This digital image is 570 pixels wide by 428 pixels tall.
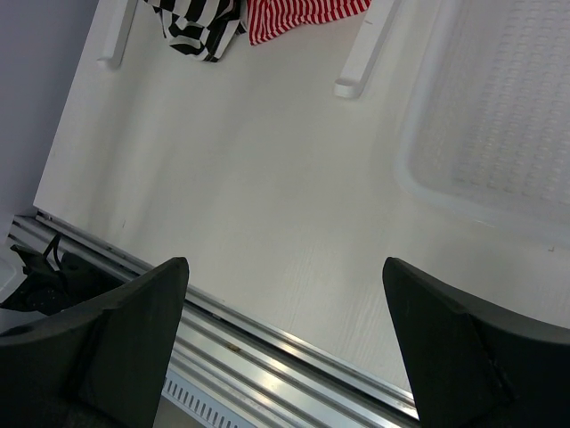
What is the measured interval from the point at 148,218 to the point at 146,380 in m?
0.503

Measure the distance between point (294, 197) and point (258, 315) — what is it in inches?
6.36

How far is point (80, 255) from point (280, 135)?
1.426 feet

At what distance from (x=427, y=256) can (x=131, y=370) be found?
345 mm

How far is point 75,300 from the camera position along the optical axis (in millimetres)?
542

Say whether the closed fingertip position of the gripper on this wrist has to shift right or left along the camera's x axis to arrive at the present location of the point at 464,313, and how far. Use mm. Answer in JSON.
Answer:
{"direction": "right", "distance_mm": 45}

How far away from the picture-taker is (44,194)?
70.7 centimetres

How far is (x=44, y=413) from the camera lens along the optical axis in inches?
2.57

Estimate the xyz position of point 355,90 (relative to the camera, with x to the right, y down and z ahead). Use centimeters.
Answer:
(8.2, -15.5, 42.4)

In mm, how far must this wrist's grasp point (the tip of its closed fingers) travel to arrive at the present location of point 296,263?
299

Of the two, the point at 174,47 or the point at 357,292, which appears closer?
the point at 357,292

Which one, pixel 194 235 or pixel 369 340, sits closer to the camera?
pixel 369 340

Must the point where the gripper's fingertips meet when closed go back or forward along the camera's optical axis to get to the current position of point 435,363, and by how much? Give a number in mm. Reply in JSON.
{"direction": "back", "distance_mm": 52}

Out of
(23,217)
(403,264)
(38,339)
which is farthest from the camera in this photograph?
(23,217)

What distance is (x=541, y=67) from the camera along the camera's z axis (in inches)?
13.85

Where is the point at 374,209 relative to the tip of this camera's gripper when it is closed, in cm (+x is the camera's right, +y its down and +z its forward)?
(10.3, -2.9, 26.3)

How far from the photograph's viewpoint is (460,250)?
0.367 metres

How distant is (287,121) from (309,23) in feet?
0.470

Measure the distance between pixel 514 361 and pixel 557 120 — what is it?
37.6cm

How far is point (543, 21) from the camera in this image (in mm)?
357

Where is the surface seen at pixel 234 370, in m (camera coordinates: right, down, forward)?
(-0.072, 0.203, 0.462)

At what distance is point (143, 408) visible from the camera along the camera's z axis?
0.103 m

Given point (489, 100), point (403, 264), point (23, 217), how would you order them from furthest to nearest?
point (23, 217) → point (489, 100) → point (403, 264)

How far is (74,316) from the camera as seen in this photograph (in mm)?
83

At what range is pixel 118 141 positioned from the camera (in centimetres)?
62.7

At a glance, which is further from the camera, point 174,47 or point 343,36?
point 174,47

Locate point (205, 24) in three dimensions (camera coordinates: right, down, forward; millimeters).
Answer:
(-124, -288, 516)
